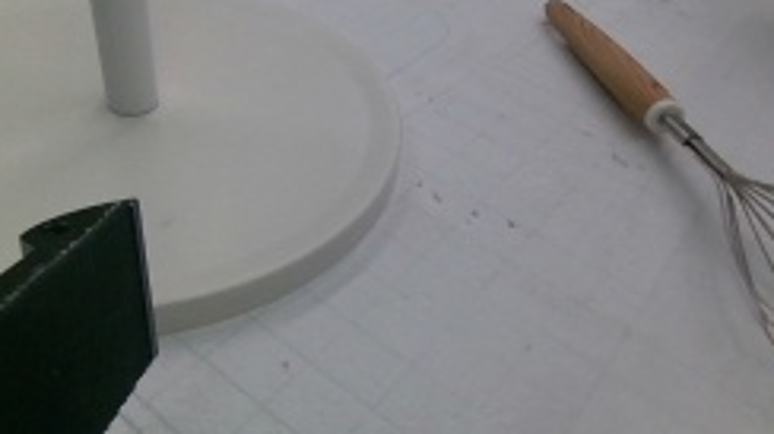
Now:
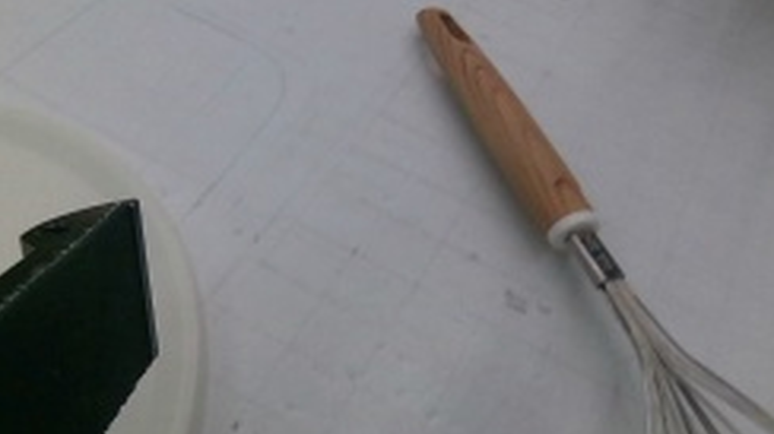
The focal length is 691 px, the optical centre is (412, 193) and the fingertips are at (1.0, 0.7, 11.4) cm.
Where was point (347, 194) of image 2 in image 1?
[495, 88]
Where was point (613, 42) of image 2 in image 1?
[691, 46]
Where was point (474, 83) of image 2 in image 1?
[590, 35]
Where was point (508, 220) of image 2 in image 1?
[613, 118]
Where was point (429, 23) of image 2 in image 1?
[554, 9]
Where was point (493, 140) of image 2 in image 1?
[604, 68]
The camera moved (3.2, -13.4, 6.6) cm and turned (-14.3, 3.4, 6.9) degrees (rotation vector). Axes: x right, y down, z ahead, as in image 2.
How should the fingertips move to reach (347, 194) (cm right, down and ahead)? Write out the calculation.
Match in image 1: (495, 88)
Lens distortion: small
With the camera's turn undone = (495, 88) rotated by (14.3, -3.4, -6.9) degrees = (433, -106)
Disparity in y = -106 - 194 = -300 px
Pixels from centre = -106 - 193 = -299 px
Depth = (focal length * move down - pixels from centre * move ahead) / disparity = (691 * (-13.4) - (-299) * 6.6) / (-300) = (-9259.4 - (-1973.4)) / (-300) = -7286 / (-300) = 24.3 cm
Right of the camera = (x - centre x) * depth / focal length = (347 - 412) * 24.3 / 691 = -2.3 cm
Down from the camera = (y - centre y) * depth / focal length = (194 - 193) * 24.3 / 691 = 0.0 cm
From the fingertips = (right, down, depth) - fingertips = (-2.3, 0.0, 24.3) - (1.0, 0.7, 11.4) = (-3.3, -0.7, 12.9) cm
Between the fingers? no
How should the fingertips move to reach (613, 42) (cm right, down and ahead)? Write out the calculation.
Match in image 1: (691, 46)
Lens distortion: small
With the camera's turn undone = (691, 46) rotated by (14.3, -3.4, -6.9) degrees = (637, -177)
Disparity in y = -177 - 42 = -219 px
Pixels from centre = -177 - 193 = -370 px
Depth = (focal length * move down - pixels from centre * move ahead) / disparity = (691 * (-13.4) - (-370) * 6.6) / (-219) = (-9259.4 - (-2442)) / (-219) = -6817.4 / (-219) = 31.1 cm
Right of the camera = (x - centre x) * depth / focal length = (613 - 412) * 31.1 / 691 = 9.0 cm
Down from the camera = (y - centre y) * depth / focal length = (42 - 193) * 31.1 / 691 = -6.8 cm
From the fingertips = (right, down, depth) - fingertips = (9.0, -6.8, 31.1) - (1.0, 0.7, 11.4) = (8.0, -7.5, 19.7) cm
Between the fingers? no
